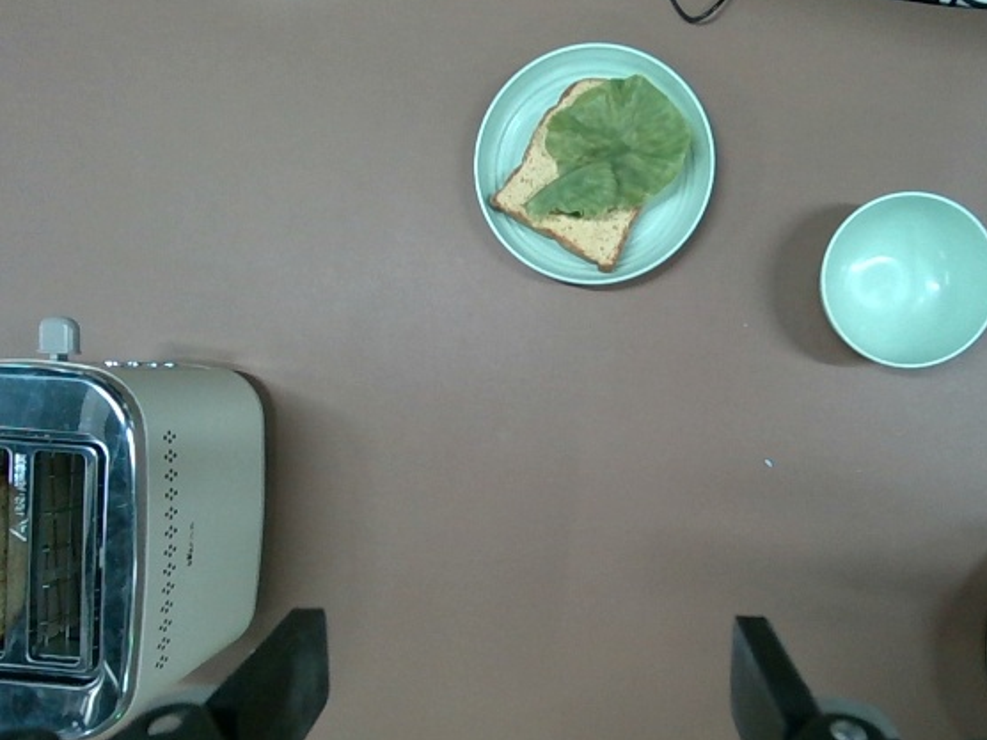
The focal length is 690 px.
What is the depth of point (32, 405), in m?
0.445
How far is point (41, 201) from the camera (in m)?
0.621
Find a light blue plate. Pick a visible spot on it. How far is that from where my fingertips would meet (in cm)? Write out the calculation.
Where the fingertips would meet: at (530, 652), depth: about 16.4 cm
Light blue plate: at (668, 220), depth: about 57.7 cm
Forward = object depth - fingertip depth = 57.7 - 16.4 = 41.3 cm
Right of the fingertips: about 9.0 cm
Down from the fingertips: about -20.6 cm
Distance = sqrt(forward^2 + right^2 + down^2) = sqrt(41.3^2 + 9.0^2 + (-20.6)^2) = 47.0 cm
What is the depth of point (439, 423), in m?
0.604
